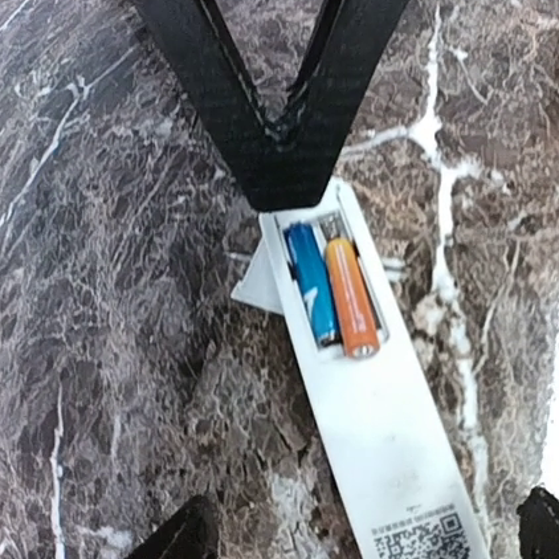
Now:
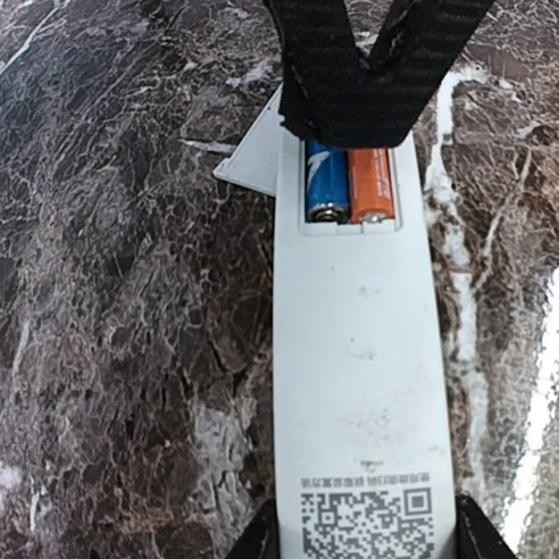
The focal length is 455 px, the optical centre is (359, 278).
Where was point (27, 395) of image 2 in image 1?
[128, 475]
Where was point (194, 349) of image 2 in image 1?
[264, 433]
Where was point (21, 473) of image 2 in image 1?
[132, 536]
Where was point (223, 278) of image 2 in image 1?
[279, 377]
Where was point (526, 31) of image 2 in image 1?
[514, 111]
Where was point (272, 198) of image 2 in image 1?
hidden
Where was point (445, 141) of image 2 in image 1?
[447, 242]
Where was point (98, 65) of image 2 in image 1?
[132, 170]
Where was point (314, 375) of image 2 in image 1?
[361, 459]
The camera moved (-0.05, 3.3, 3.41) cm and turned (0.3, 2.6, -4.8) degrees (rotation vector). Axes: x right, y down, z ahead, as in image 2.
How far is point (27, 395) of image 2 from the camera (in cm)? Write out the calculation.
Same point in image 1: (128, 475)
Lens distortion: too large to triangulate
Depth by eye ≈ 11.0 cm
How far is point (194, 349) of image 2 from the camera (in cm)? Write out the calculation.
Same point in image 1: (264, 433)
Lens distortion: too large to triangulate
Depth by eye ≈ 11.5 cm
